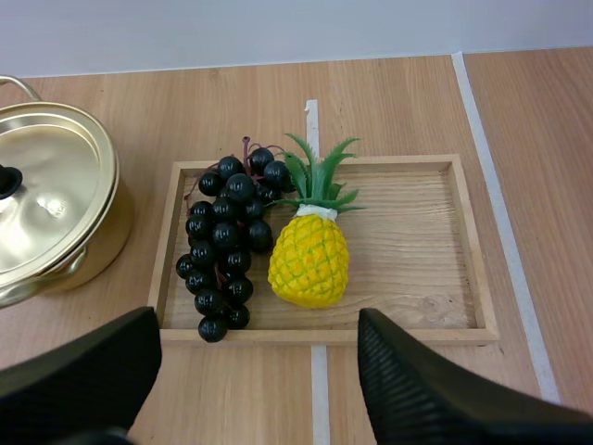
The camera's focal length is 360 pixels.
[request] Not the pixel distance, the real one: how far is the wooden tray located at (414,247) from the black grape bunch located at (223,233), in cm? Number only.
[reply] 15.7
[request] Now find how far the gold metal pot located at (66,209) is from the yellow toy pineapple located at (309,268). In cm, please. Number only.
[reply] 18.7
